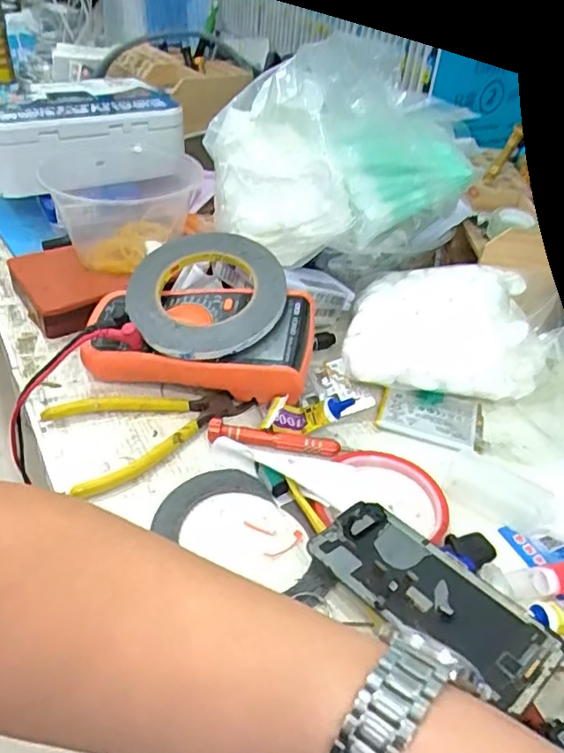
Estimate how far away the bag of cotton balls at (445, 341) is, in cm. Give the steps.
Edge pixels: (350, 322), (548, 349)
Real span: about 17.1 cm
Span in pixels = sqrt((548 - 350)^2 + (349 - 322)^2) = 200 px
Focal length: about 600 px
Distance from the camera = focal length * real span / span in pixels = 600 * 17.1 / 200 = 51.3 cm
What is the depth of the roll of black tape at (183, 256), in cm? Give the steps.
Edge pixels: (125, 295), (286, 295)
Real span: about 12.9 cm
Span in pixels = 286 - 125 = 161 px
Distance from the camera = focal length * real span / span in pixels = 600 * 12.9 / 161 = 48.1 cm
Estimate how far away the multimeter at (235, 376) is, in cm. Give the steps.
Edge pixels: (81, 345), (313, 345)
Real span: about 18.7 cm
Span in pixels = 313 - 81 = 232 px
Distance from the camera = focal length * real span / span in pixels = 600 * 18.7 / 232 = 48.4 cm
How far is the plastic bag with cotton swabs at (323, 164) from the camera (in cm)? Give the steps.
Edge pixels: (203, 142), (472, 142)
Real span: about 23.8 cm
Span in pixels = 472 - 203 = 269 px
Distance from the camera = focal length * real span / span in pixels = 600 * 23.8 / 269 = 53.1 cm
